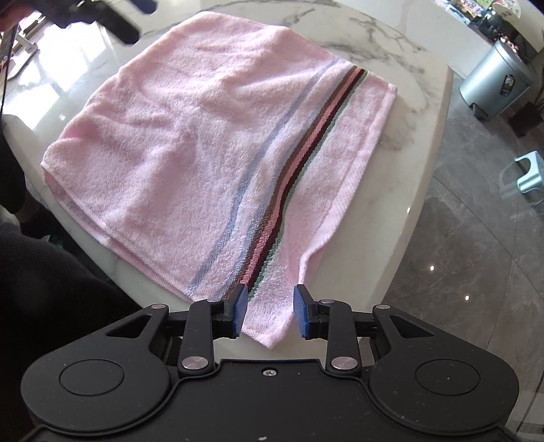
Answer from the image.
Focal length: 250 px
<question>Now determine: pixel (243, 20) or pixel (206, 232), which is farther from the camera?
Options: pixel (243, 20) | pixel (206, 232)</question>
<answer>pixel (243, 20)</answer>
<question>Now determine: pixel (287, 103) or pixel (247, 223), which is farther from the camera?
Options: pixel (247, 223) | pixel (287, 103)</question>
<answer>pixel (287, 103)</answer>
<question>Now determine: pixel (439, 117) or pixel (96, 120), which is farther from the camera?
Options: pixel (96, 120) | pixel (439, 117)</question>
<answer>pixel (439, 117)</answer>
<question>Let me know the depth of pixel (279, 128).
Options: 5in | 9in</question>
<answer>9in</answer>
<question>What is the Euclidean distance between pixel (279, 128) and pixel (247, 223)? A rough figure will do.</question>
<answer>4in</answer>
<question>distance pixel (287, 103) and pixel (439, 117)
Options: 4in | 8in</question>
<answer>8in</answer>
